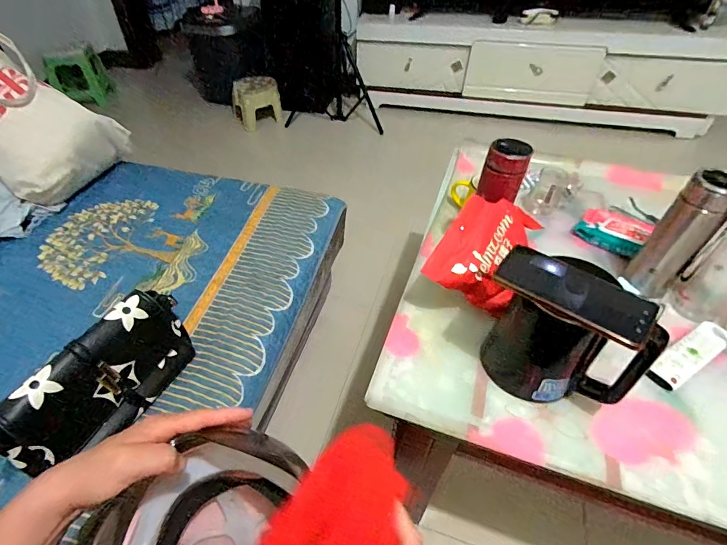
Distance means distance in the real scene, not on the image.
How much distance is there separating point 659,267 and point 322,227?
629 mm

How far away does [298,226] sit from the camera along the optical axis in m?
0.947

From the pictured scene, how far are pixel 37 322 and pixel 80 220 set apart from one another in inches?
10.14

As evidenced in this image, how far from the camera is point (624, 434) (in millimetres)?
559

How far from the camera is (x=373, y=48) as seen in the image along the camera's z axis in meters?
2.196

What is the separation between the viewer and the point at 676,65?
6.590 feet

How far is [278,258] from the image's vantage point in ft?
2.854

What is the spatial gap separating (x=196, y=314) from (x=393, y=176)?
72.92 inches

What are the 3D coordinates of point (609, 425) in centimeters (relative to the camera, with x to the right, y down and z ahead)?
(32.5, 20.7, 56.6)

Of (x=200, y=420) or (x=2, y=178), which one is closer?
(x=200, y=420)

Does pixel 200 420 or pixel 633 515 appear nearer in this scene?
pixel 200 420

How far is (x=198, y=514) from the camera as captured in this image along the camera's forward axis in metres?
0.428

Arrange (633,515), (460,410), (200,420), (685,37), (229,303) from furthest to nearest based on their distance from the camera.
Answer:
(685,37) > (633,515) > (229,303) > (460,410) > (200,420)

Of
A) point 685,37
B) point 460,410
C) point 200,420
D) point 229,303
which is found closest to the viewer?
point 200,420

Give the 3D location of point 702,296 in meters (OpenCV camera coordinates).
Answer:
(0.548, 0.043, 0.720)

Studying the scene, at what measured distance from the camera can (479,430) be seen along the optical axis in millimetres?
545

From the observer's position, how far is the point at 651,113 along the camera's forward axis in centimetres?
218.7

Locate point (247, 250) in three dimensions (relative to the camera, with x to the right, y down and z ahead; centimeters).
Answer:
(-26.3, -4.9, 88.2)

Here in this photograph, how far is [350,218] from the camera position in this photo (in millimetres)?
2515

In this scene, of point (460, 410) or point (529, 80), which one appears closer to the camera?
point (460, 410)

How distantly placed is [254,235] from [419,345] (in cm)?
48.5

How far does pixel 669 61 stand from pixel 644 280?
1812mm

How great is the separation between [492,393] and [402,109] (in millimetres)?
2035
